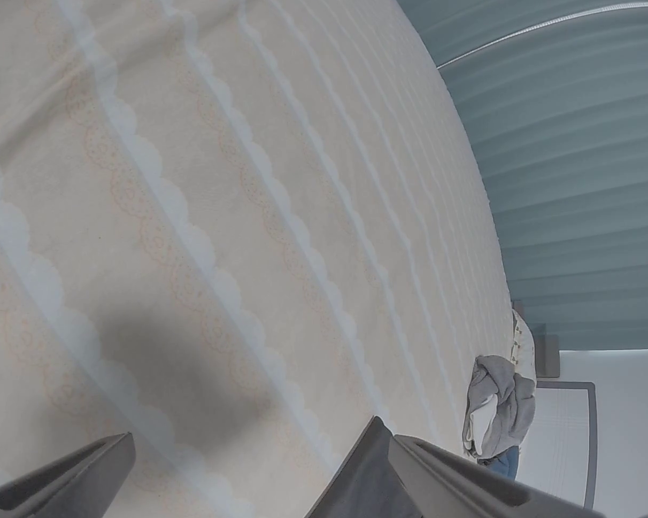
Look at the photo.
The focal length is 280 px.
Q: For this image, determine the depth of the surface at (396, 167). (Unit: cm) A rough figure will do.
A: 37 centimeters
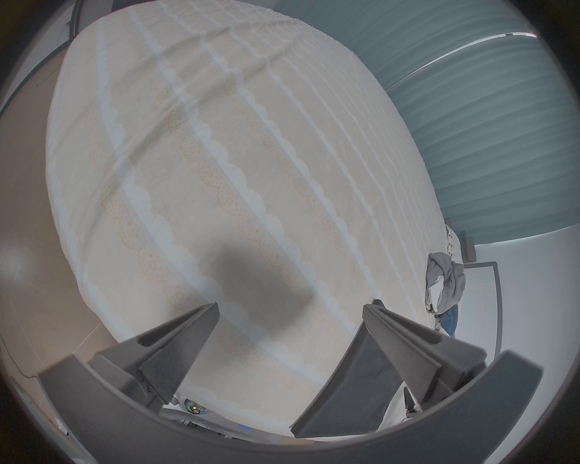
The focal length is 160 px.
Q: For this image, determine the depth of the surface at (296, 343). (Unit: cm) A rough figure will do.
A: 14 centimeters
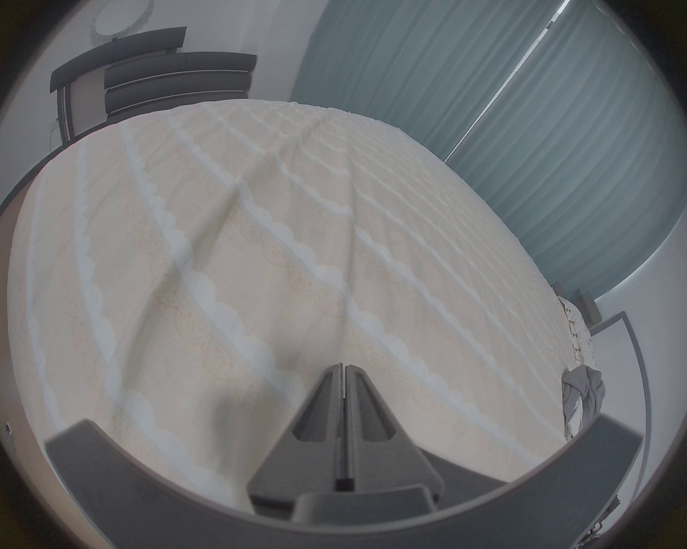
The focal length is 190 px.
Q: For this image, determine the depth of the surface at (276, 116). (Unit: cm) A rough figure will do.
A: 29 centimeters
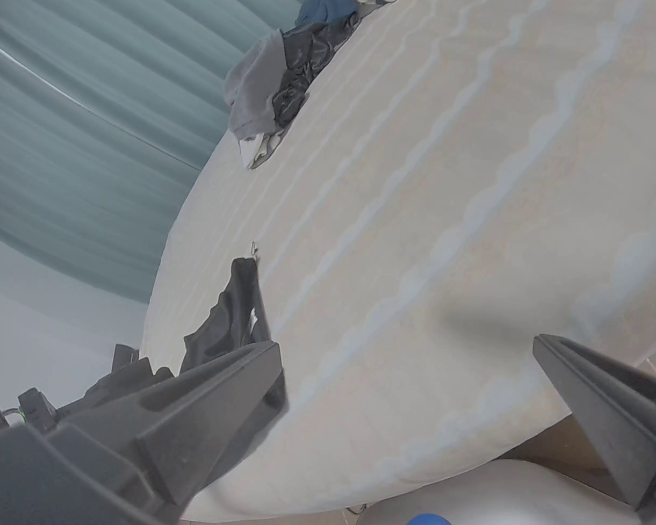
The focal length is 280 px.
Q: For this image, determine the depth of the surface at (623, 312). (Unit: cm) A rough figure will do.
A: 7 centimeters
